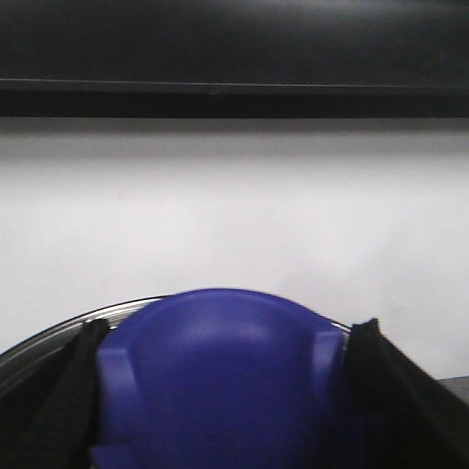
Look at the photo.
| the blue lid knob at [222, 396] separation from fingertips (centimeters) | 1.1 |
